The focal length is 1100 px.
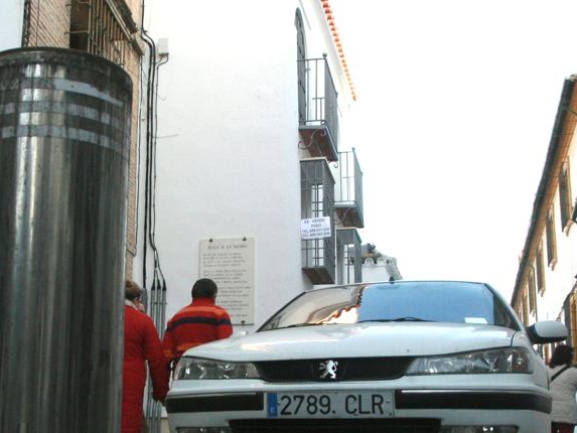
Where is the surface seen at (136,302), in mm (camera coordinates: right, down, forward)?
(-1076, 610, 7732)

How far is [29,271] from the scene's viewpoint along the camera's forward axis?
6.66ft

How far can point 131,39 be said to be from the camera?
1449cm

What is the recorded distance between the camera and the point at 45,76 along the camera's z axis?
214 cm

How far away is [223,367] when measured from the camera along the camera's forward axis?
5.21 m

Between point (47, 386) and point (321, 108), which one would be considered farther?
point (321, 108)

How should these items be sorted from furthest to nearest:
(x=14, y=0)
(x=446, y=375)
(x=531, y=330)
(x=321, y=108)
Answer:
(x=321, y=108) > (x=14, y=0) > (x=531, y=330) > (x=446, y=375)

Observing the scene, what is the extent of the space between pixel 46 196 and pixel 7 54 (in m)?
0.32

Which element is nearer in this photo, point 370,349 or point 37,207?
point 37,207

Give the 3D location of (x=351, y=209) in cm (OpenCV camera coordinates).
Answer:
(133, -14, 2348)

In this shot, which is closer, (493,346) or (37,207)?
(37,207)

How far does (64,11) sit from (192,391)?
7594 mm

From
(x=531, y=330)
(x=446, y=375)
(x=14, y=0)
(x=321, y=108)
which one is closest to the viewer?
(x=446, y=375)

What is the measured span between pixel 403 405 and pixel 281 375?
0.58 meters

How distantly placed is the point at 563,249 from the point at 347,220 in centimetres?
757

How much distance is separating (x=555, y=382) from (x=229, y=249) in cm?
788

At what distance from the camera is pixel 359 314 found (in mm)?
6194

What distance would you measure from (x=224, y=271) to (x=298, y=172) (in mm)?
2512

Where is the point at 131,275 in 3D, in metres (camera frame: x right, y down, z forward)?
(-2.03, 0.76, 14.12)

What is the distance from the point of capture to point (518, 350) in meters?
5.10

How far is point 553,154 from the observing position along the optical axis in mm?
29089

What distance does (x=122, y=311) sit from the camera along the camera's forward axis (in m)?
2.24

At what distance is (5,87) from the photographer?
215 cm
